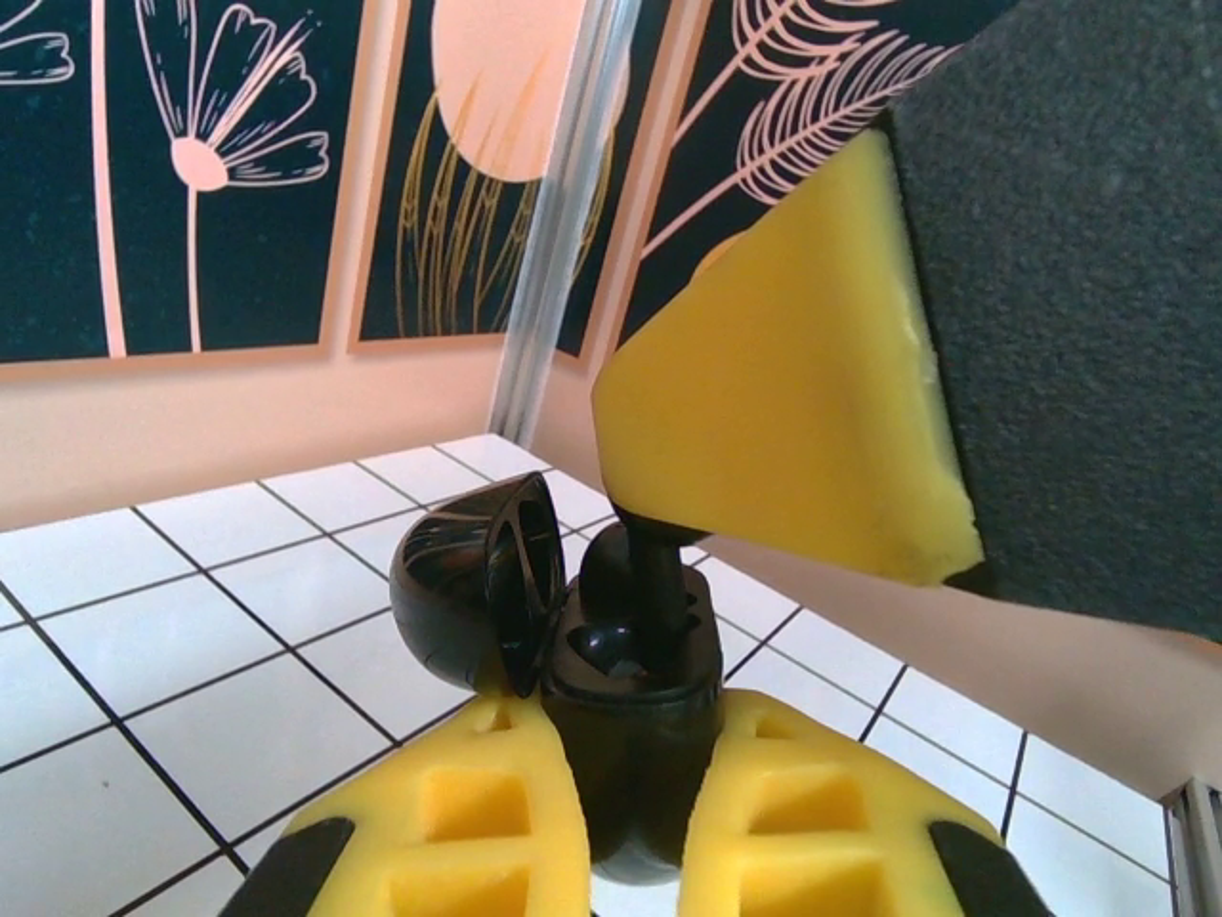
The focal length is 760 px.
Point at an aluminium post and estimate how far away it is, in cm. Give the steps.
Location: (554, 211)
Endpoints: (533, 212), (585, 225)
Span in pixels = sqrt((585 - 533)**2 + (225 - 212)**2) = 54 px
Physical span ~ 5.8 cm
Distance from the camera = focal length * physical span / span in pixels = 760 * 5.8 / 54 = 81.6 cm
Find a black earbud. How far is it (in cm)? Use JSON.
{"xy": [640, 574], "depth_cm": 9.0}
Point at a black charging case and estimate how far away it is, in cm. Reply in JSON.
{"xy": [631, 669], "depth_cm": 8.4}
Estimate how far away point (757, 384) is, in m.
0.063
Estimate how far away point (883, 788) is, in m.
0.067
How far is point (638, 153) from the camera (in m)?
0.776
